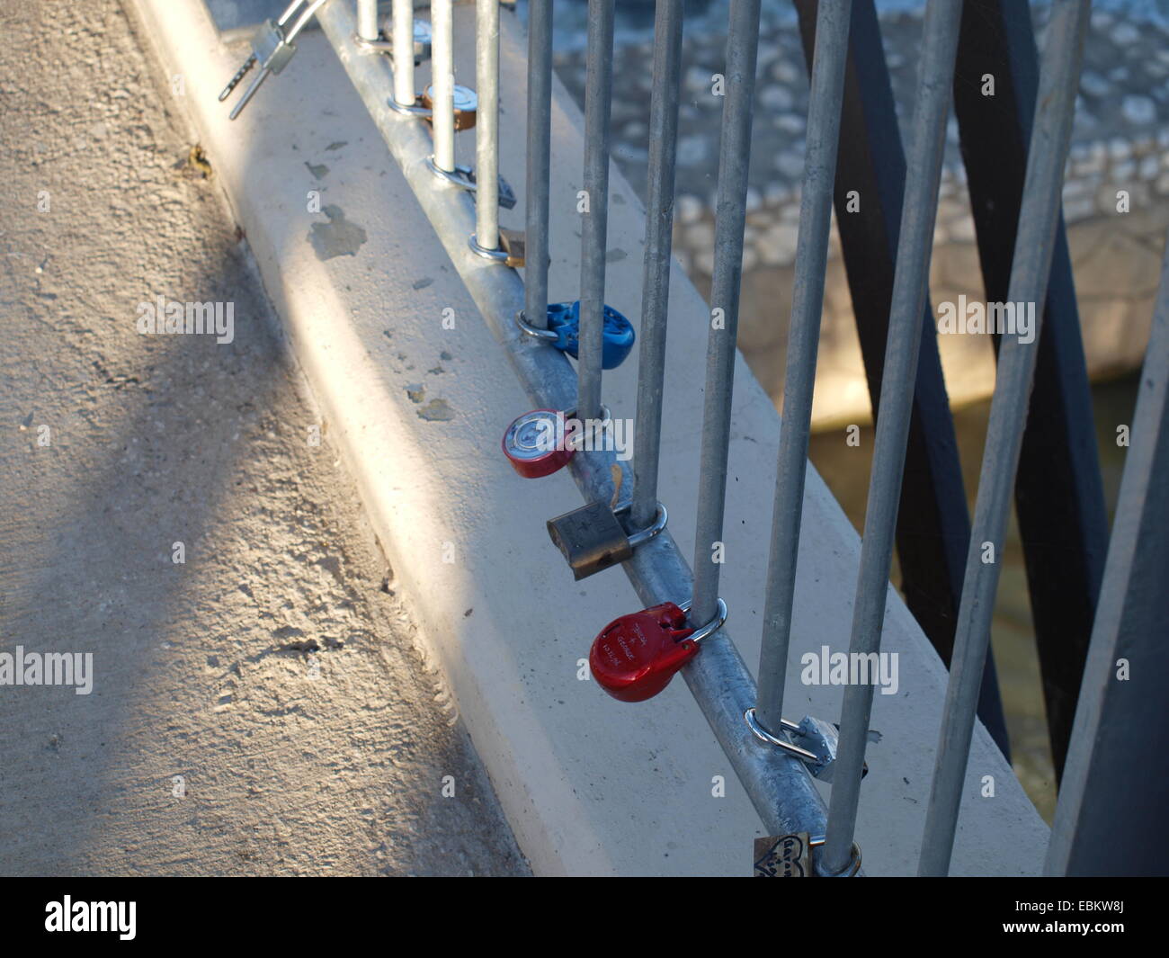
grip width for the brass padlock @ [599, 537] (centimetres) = 3.6
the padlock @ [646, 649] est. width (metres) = 0.041
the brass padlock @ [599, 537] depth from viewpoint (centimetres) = 101.4
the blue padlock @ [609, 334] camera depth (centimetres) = 111.4
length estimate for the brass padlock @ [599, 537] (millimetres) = 58
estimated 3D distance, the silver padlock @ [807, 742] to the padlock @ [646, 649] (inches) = 3.7
